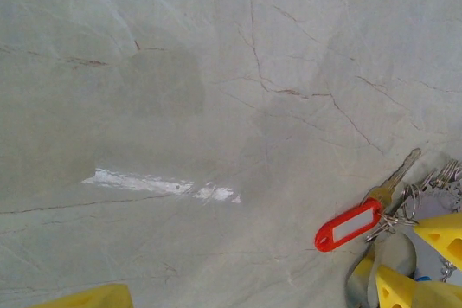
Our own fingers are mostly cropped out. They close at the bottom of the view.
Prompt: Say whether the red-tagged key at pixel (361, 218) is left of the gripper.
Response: No

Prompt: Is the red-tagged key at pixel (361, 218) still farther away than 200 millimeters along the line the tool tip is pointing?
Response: No

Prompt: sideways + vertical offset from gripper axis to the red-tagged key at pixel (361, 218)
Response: 56 millimeters right, 44 millimeters down

